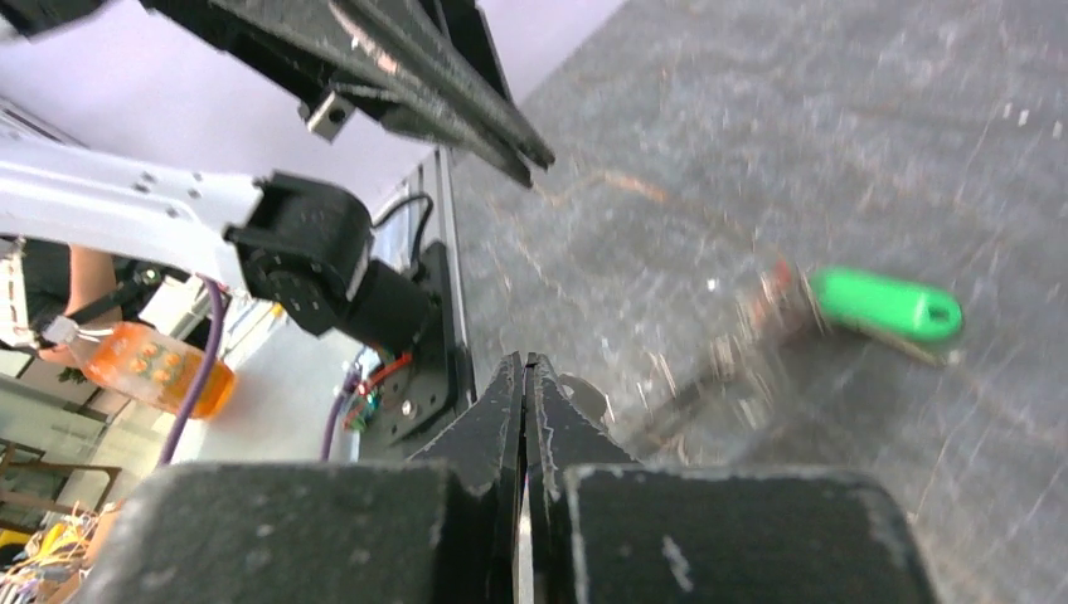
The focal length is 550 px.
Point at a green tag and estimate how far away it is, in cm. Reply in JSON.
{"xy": [909, 308], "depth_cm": 18.8}
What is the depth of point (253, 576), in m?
0.03
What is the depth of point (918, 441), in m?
0.17
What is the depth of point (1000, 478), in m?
0.16
